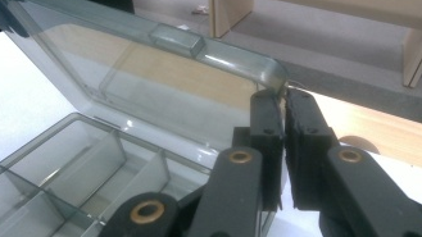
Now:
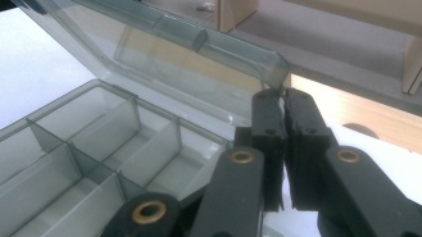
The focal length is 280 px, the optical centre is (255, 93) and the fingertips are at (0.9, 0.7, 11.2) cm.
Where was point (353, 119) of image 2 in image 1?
[351, 131]
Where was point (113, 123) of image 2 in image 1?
[94, 161]
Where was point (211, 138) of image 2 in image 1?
[199, 170]
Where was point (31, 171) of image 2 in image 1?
[7, 225]
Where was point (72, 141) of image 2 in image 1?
[49, 187]
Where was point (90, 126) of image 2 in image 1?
[70, 166]
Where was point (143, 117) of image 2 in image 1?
[126, 150]
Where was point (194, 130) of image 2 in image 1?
[181, 161]
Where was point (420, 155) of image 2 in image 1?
[421, 169]
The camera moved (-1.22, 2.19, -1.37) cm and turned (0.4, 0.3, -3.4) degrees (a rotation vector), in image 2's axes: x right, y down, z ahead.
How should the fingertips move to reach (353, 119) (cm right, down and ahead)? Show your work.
In image 1: (351, 131)
Lens distortion: small
With the camera's turn undone = (351, 131) rotated by (-0.4, -0.3, 3.4) degrees = (347, 139)
Parallax in y = 139 − 119 = 20 px
Pixels from centre = 139 − 93 = 46 px
Depth = (focal length × move down − pixels from centre × move ahead) / parallax = (280 × 2.19 − 46 × (-1.37)) / 20 = (613.2 − (-63.02)) / 20 = 676.22 / 20 = 33.8 cm
Right of the camera = (x − centre x) × depth / focal length = (353 − 255) × 33.8 / 280 = 11.8 cm
Down from the camera = (y − centre y) × depth / focal length = (119 − 93) × 33.8 / 280 = 3.1 cm
Offset = (right, down, depth) − fingertips = (11.8, 3.1, 33.8) − (0.9, 0.7, 11.2) = (10.9, 2.4, 22.6) cm
Would closing now pinch that exact spot? no
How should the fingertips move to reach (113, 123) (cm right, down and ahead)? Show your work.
In image 1: (94, 161)
Lens distortion: small
With the camera's turn undone = (94, 161) rotated by (-0.4, -0.3, 3.4) degrees = (88, 154)
Parallax in y = 154 − 123 = 31 px
Pixels from centre = 154 − 93 = 61 px
Depth = (focal length × move down − pixels from centre × move ahead) / parallax = (280 × 2.19 − 61 × (-1.37)) / 31 = (613.2 − (-83.57)) / 31 = 696.77 / 31 = 22.5 cm
Right of the camera = (x − centre x) × depth / focal length = (113 − 255) × 22.5 / 280 = -11.4 cm
Down from the camera = (y − centre y) × depth / focal length = (123 − 93) × 22.5 / 280 = 2.4 cm
Offset = (right, down, depth) − fingertips = (-11.4, 2.4, 22.5) − (0.9, 0.7, 11.2) = (-12.3, 1.7, 11.3) cm
Would closing now pinch that exact spot? no
